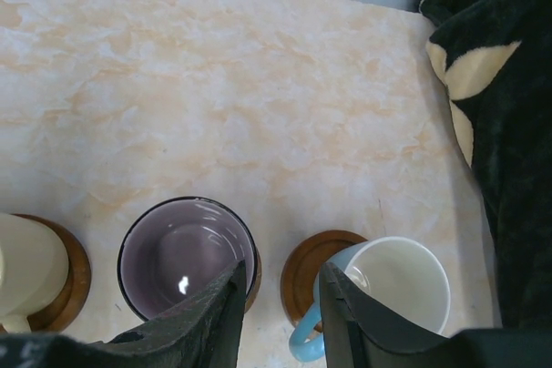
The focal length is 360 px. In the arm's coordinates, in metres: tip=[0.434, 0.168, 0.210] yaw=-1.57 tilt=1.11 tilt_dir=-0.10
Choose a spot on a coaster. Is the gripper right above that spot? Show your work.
Coaster: pixel (314, 250)
Spot straight below the gripper: (244, 288)
Offset right in the image ≈ 0.064 m
Offset up in the image ≈ 0.035 m
Image right, in the arm's axes = (cos(yaw), sin(yaw)) = (cos(-1.57), sin(-1.57)) = (0.001, -1.000)
Image up, in the arm's axes = (-sin(yaw), cos(yaw)) = (1.000, 0.001)
Move = offset right × image right + offset up × image up = 0.064 × (0.001, -1.000) + 0.035 × (1.000, 0.001) = (0.035, -0.064) m
New position = tip + move = (0.434, 0.168) + (0.035, -0.064) = (0.469, 0.104) m
Length of the move = √(0.035² + (-0.064)²) = 0.073 m
Lined up (within 0.02 m)? 0.073 ≥ 0.02, so no
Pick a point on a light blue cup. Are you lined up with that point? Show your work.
Light blue cup: pixel (395, 269)
Spot straight below the gripper: (244, 288)
Offset right in the image ≈ 0.118 m
Offset up in the image ≈ 0.014 m
Image right, in the arm's axes = (cos(yaw), sin(yaw)) = (cos(-1.57), sin(-1.57)) = (0.001, -1.000)
Image up, in the arm's axes = (-sin(yaw), cos(yaw)) = (1.000, 0.001)
Move = offset right × image right + offset up × image up = 0.118 × (0.001, -1.000) + 0.014 × (1.000, 0.001) = (0.014, -0.118) m
New position = tip + move = (0.434, 0.168) + (0.014, -0.118) = (0.448, 0.050) m
Length of the move = √(0.014² + (-0.118)²) = 0.119 m
Lined up (within 0.02 m)? 0.119 ≥ 0.02, so no
